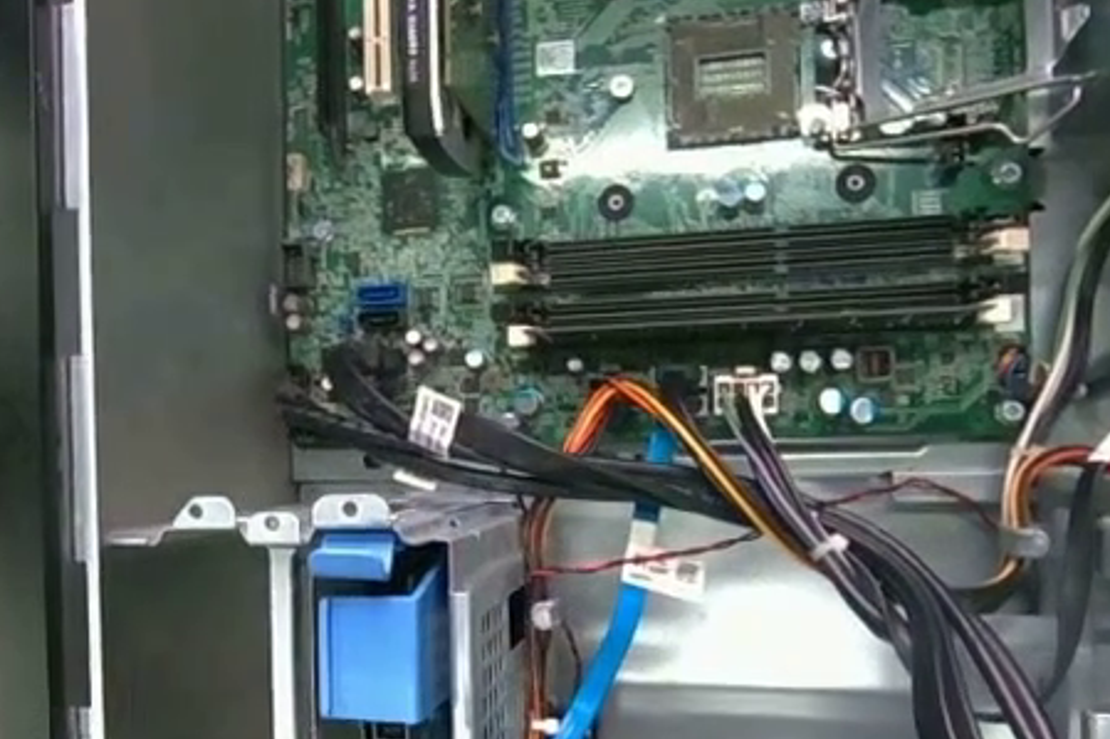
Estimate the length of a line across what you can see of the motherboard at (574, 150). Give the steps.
Actual size ≈ 24.4 cm
Edges: (288, 150), (1032, 150)
Size in pixels = 1032 − 288 = 744 px
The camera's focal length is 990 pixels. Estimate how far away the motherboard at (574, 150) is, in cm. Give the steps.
Distance from the camera = focal length × actual size ÷ size in pixels = 990 × 24.4 ÷ 744 = 32.5 cm
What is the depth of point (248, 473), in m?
0.321
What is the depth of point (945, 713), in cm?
21.7
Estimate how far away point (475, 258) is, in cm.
34.1
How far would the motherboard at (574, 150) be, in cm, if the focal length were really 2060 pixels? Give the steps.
Distance from the camera = focal length × actual size ÷ size in pixels = 2060 × 24.4 ÷ 744 = 67.6 cm
